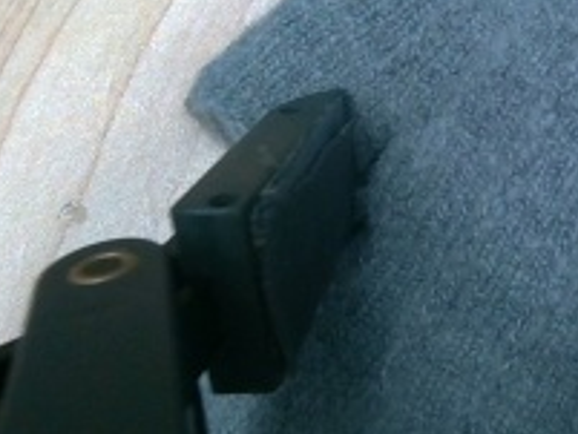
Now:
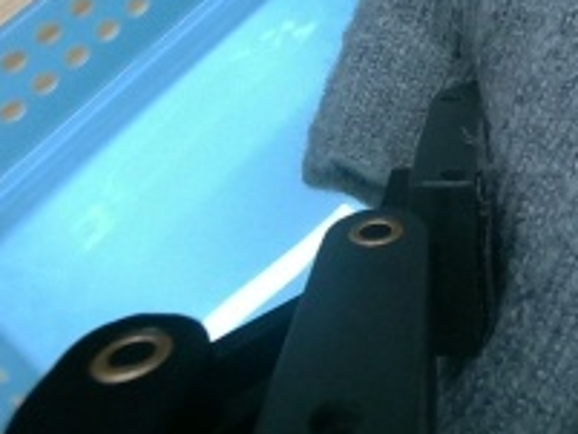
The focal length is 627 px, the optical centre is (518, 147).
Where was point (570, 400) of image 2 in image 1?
moved
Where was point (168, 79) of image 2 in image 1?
out of view
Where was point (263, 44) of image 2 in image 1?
out of view
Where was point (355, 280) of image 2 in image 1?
on the gripper
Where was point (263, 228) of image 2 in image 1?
out of view
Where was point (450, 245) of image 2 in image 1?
on the gripper
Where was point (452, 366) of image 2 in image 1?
moved
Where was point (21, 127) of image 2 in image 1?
out of view
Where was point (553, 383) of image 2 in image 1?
moved
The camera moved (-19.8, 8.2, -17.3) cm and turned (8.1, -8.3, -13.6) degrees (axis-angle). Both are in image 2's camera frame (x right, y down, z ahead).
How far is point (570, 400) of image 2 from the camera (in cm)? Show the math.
Match in image 1: it moved, so can't triangulate
Estimated depth ~ 8.3 cm
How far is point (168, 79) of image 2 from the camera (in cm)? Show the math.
Match in image 1: out of view, so can't triangulate
Estimated depth ~ 26.7 cm
